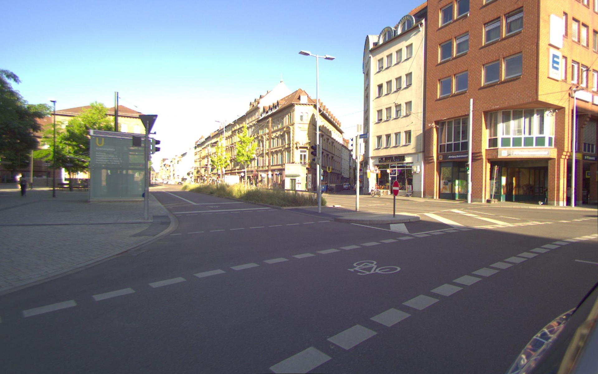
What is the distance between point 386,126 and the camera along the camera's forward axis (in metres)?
35.5

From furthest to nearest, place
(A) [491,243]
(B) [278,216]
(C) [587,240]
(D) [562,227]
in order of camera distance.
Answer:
(B) [278,216]
(D) [562,227]
(C) [587,240]
(A) [491,243]

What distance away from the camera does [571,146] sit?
23.9 m

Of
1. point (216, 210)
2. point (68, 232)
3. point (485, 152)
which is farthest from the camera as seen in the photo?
point (485, 152)

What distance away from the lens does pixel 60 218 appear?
12695 millimetres

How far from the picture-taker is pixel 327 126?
6932cm

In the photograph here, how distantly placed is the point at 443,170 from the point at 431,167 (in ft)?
3.40

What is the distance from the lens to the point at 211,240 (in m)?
8.70

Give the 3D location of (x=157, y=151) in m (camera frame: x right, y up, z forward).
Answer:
(-5.33, 1.19, 11.96)

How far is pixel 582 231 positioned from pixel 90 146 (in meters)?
24.1

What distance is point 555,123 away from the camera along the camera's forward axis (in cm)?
2433

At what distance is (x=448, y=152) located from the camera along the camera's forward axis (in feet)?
95.5

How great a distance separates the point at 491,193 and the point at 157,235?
94.9 feet

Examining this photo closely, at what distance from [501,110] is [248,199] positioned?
69.6ft

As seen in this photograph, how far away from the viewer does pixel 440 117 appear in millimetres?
29167

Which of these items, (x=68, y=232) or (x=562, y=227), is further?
(x=562, y=227)

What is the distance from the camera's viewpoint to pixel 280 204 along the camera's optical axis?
17.5m

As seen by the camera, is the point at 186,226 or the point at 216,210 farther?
the point at 216,210

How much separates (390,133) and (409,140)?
8.03ft

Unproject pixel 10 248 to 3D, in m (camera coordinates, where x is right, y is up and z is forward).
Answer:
(-6.70, -1.47, 7.28)

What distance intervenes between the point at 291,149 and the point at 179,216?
43.7 m

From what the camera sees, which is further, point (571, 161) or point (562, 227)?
point (571, 161)

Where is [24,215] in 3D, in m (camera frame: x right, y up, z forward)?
(-11.84, -1.35, 13.53)
